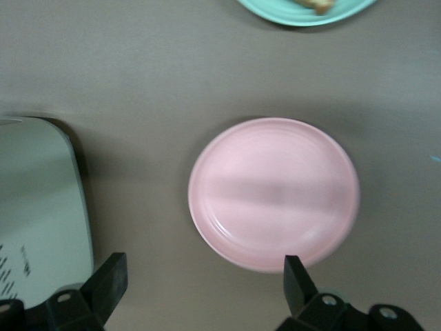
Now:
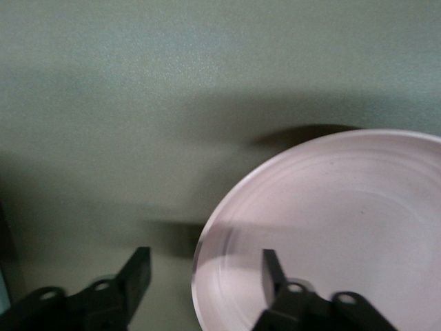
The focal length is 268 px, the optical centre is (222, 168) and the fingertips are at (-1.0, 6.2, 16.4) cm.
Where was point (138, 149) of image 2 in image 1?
[162, 128]
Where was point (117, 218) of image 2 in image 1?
[149, 166]
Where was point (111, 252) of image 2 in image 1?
[145, 186]
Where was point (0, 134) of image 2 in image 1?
[88, 120]
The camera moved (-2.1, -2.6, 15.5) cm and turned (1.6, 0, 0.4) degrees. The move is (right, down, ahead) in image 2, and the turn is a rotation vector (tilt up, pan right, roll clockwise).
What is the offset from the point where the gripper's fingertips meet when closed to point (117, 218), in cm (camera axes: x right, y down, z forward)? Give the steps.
In image 1: (149, 166)
Lens distortion: small
Without the rotation = (149, 166) rotated by (-1.6, 0, -0.4) degrees = (149, 174)
Shift in y = 174 - 218 = -44 px
Pixels from centre = 174 - 168 = 6 px
Depth = (focal length · move down - pixels from centre · move ahead) / shift = (268 · (-2.6) - 6 · 15.5) / (-44) = (-696.8 - 93) / (-44) = -789.8 / (-44) = 17.9 cm
Right of the camera = (x - centre x) · depth / focal length = (117 - 222) · 17.9 / 268 = -7.0 cm
Down from the camera = (y - centre y) · depth / focal length = (218 - 168) · 17.9 / 268 = 3.3 cm
From the fingertips = (right, down, depth) - fingertips = (-7.0, 3.3, 17.9) - (-1.0, 6.2, 16.4) = (-6.0, -2.9, 1.5) cm
Would the fingertips close on that exact spot? no
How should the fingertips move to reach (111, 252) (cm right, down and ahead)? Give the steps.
In image 1: (145, 186)
Lens distortion: small
Without the rotation = (145, 186) rotated by (-1.6, 0, -0.4) degrees = (145, 194)
Shift in y = 194 - 252 = -58 px
Pixels from centre = 194 - 168 = 26 px
Depth = (focal length · move down - pixels from centre · move ahead) / shift = (268 · (-2.6) - 26 · 15.5) / (-58) = (-696.8 - 403) / (-58) = -1099.8 / (-58) = 19.0 cm
Right of the camera = (x - centre x) · depth / focal length = (111 - 222) · 19.0 / 268 = -7.9 cm
Down from the camera = (y - centre y) · depth / focal length = (252 - 168) · 19.0 / 268 = 6.0 cm
From the fingertips = (right, down, depth) - fingertips = (-7.9, 6.0, 19.0) - (-1.0, 6.2, 16.4) = (-6.9, -0.2, 2.6) cm
Would the fingertips close on that exact spot? no
